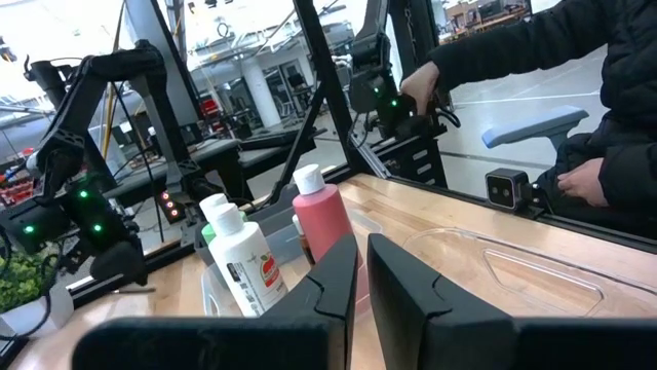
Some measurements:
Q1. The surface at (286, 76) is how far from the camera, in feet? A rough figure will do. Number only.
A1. 12

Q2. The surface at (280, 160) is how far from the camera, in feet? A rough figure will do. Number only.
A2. 4

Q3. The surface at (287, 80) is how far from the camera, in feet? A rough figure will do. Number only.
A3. 12

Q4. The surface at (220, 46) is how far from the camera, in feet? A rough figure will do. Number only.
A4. 11

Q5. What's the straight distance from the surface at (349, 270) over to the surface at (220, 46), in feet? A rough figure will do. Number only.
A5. 13

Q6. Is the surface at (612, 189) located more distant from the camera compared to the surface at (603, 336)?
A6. Yes.

